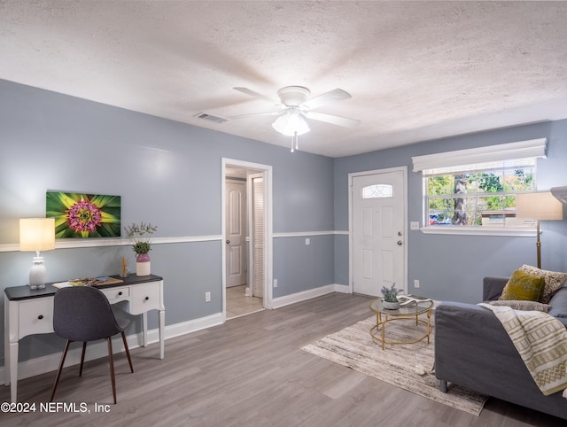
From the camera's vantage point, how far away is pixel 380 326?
380 cm

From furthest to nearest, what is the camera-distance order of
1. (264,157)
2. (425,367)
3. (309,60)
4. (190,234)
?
(264,157)
(190,234)
(425,367)
(309,60)

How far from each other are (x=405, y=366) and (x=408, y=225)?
8.29 ft

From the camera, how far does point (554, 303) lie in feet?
7.61

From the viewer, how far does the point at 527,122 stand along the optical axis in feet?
12.3

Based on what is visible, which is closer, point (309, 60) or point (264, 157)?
point (309, 60)

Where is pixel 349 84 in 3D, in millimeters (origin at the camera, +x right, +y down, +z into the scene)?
(565, -1104, 2707)

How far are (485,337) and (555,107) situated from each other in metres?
2.66

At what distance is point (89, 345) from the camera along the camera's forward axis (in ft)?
9.74

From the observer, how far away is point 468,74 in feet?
8.30

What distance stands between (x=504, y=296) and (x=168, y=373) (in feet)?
10.1

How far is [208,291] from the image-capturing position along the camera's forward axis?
3.93 meters

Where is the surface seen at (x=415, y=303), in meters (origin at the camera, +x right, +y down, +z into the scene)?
(1.38, 0.94, 3.31)

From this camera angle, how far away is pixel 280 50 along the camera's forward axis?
2.15m

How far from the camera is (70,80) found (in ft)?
8.57

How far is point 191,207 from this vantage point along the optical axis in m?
3.80

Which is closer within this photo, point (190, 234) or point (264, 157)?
point (190, 234)

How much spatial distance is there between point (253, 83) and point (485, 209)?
11.6ft

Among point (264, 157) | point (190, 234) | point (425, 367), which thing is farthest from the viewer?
point (264, 157)

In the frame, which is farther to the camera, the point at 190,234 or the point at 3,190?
the point at 190,234

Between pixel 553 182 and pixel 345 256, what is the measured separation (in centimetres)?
307

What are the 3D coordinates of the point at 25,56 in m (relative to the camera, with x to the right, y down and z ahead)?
(-1.82, -1.11, 2.22)

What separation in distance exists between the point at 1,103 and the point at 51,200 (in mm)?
860
